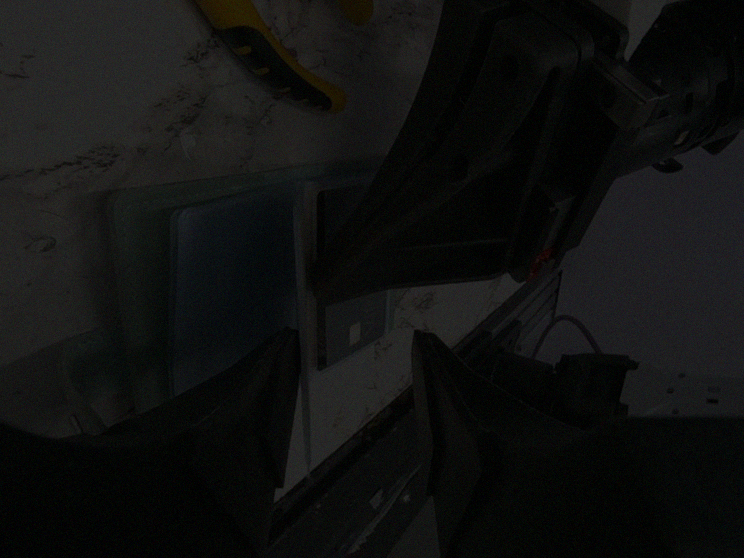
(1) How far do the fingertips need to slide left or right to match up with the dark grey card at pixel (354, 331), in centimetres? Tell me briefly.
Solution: Approximately 0.4 centimetres left.
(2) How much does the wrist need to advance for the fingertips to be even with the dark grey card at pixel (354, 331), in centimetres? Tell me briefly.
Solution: 5.1 centimetres or so.
